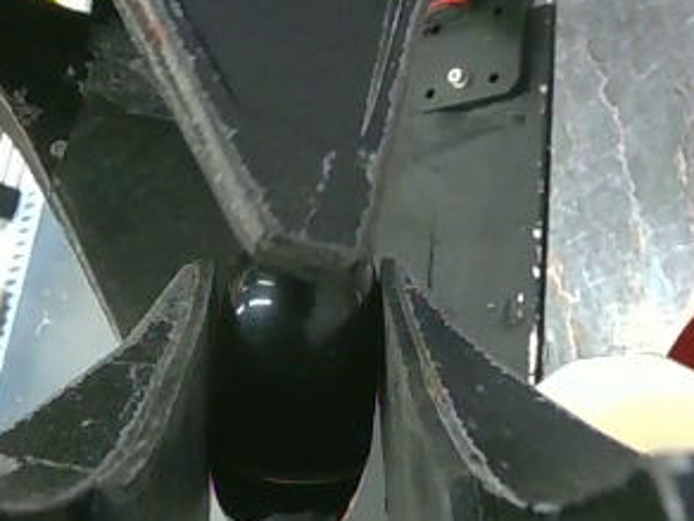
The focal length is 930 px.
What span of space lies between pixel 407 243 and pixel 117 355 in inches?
15.33

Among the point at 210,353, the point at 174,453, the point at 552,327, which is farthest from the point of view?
the point at 552,327

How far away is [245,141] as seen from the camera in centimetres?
9.6

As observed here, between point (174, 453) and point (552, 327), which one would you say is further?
point (552, 327)

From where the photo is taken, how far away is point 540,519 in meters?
0.047

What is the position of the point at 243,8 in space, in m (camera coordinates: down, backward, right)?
(-0.028, -0.101, -0.012)

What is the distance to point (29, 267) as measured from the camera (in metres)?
0.742

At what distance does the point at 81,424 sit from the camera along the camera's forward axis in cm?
8.6

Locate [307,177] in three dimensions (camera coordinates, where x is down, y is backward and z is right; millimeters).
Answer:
(-9, -97, -4)

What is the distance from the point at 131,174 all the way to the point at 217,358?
7.0cm

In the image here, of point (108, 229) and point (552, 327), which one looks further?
point (552, 327)

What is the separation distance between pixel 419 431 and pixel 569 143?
14.75 inches

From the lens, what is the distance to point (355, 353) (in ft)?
0.408

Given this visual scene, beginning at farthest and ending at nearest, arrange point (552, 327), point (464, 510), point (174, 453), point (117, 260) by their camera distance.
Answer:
point (552, 327) → point (117, 260) → point (174, 453) → point (464, 510)

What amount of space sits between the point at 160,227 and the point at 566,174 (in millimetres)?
299

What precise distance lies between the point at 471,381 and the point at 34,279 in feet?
2.247

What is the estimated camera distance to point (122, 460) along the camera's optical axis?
77 millimetres

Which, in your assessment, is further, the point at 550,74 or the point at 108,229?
the point at 550,74

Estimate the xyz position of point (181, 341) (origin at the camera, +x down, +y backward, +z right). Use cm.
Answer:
(0.9, -11.1, -2.0)

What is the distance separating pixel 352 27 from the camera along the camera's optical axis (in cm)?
10.4

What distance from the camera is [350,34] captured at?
10.4cm

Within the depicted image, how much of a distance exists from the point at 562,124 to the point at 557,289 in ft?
0.269

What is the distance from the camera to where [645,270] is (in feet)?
1.321
